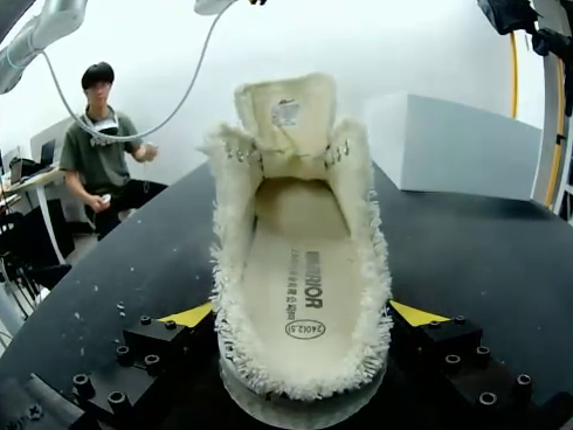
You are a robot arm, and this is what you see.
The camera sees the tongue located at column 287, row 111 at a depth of 18.5 centimeters.
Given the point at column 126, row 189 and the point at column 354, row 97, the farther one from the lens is the point at column 354, row 97.
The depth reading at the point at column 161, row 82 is 134.4 centimeters.
